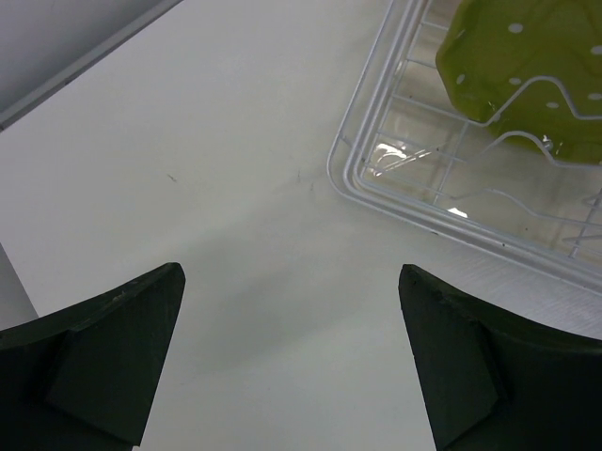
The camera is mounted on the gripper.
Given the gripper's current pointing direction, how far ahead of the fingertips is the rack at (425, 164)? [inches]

6.6 inches

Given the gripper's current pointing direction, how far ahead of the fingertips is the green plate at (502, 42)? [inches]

5.1 inches

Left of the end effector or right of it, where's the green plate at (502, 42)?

right

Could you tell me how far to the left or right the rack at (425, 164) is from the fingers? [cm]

right by 11.3 centimeters

